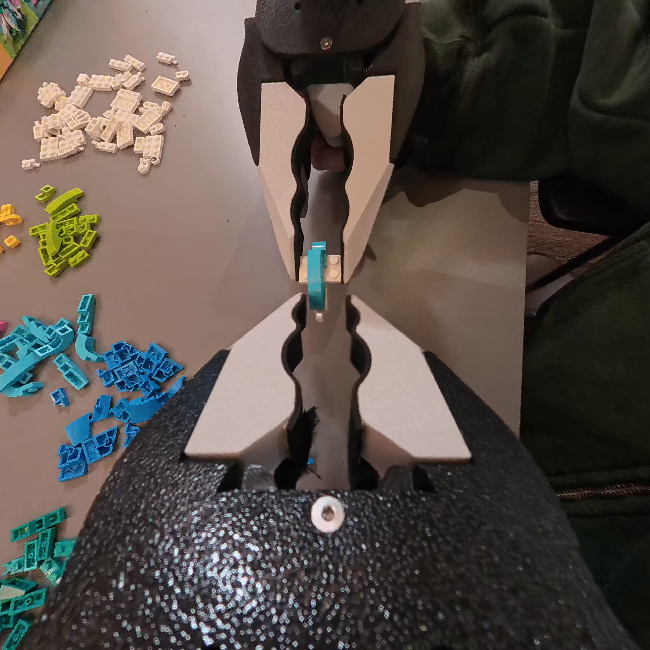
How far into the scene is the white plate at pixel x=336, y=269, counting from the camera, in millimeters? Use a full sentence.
From the lens, the white plate at pixel x=336, y=269 is about 154 mm away.

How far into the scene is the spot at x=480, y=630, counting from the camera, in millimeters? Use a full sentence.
From the lens, the spot at x=480, y=630 is about 38 mm away.

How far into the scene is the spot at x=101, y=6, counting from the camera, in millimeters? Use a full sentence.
From the lens, the spot at x=101, y=6 is about 319 mm away.

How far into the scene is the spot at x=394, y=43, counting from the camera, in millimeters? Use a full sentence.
From the lens, the spot at x=394, y=43 is about 132 mm away.

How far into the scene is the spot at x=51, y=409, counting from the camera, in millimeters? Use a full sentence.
From the lens, the spot at x=51, y=409 is about 200 mm away.

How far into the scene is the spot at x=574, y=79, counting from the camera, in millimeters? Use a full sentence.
From the lens, the spot at x=574, y=79 is about 189 mm away.

